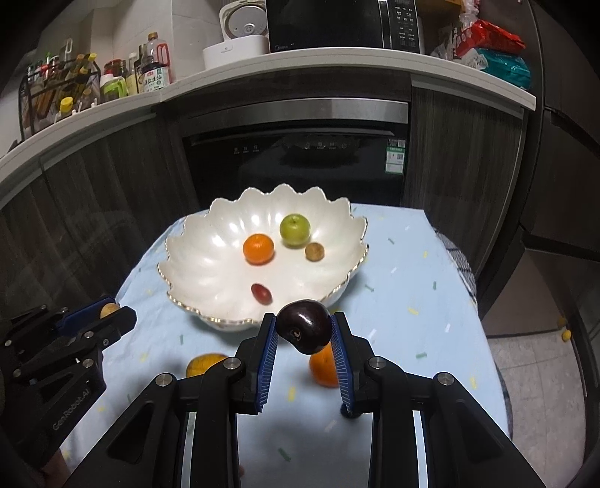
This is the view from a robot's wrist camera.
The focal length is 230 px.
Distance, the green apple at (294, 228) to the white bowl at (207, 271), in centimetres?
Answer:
approx. 14.8 cm
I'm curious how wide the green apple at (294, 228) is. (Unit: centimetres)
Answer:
approx. 4.5 cm
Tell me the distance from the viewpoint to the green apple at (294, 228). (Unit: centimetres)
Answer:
approx. 33.8 cm
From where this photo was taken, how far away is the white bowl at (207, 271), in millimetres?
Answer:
approx. 326 mm
